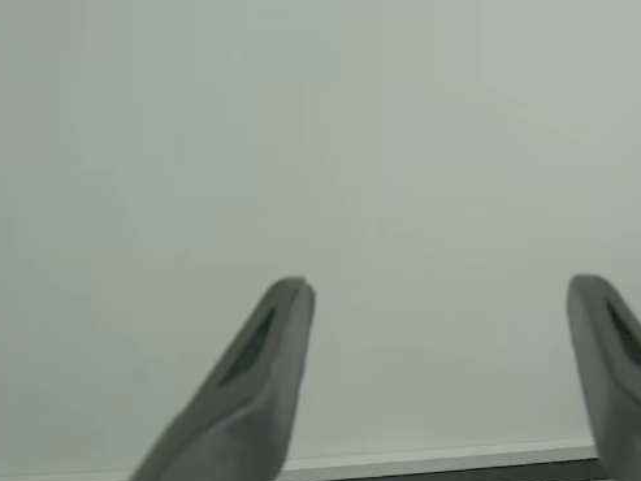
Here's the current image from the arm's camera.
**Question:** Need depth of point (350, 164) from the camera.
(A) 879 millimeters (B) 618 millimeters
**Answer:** (B) 618 millimeters

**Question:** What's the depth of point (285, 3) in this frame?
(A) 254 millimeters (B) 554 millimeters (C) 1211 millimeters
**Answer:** (B) 554 millimeters

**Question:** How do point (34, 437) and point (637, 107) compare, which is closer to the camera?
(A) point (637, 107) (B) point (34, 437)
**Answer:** (A) point (637, 107)

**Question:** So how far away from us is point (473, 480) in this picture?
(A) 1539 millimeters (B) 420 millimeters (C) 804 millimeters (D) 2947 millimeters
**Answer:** (C) 804 millimeters

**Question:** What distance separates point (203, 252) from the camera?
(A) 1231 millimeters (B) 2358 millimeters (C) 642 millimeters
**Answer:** (C) 642 millimeters

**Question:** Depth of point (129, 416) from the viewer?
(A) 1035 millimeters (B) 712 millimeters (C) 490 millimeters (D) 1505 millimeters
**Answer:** (B) 712 millimeters

